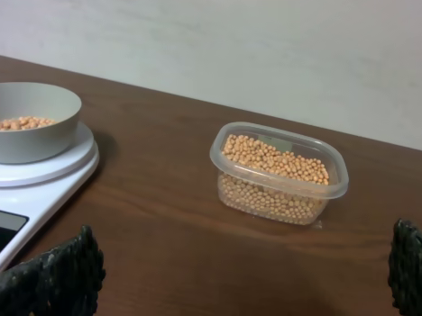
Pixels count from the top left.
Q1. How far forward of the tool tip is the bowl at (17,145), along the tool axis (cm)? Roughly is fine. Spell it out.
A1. Eighteen centimetres

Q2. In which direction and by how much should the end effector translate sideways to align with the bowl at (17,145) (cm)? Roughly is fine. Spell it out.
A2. Left twenty-one centimetres

